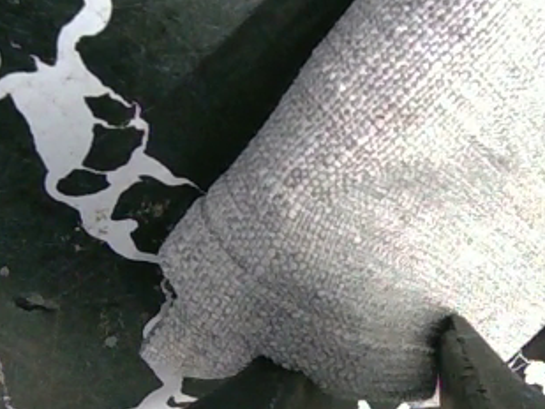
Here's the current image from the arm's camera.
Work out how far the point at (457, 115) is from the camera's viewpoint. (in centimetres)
9.5 cm

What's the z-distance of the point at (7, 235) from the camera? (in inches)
4.3 in

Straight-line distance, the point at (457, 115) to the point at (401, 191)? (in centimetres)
1.2 cm

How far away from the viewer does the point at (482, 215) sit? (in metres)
0.110 m

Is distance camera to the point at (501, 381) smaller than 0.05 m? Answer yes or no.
no

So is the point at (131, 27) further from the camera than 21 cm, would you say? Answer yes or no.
no

